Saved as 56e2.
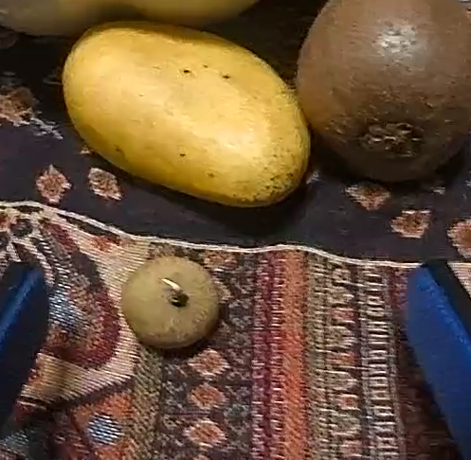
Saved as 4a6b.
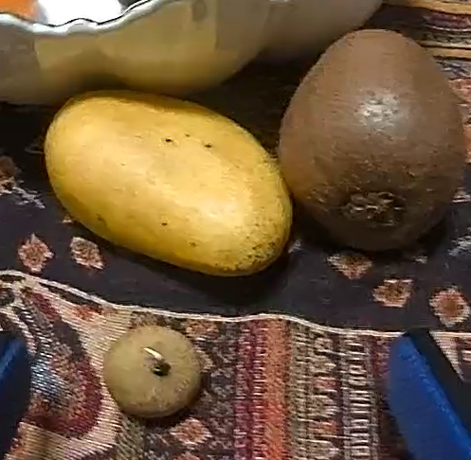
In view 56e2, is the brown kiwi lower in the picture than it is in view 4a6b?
No.
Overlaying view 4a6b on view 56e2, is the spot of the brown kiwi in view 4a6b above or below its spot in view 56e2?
Below.
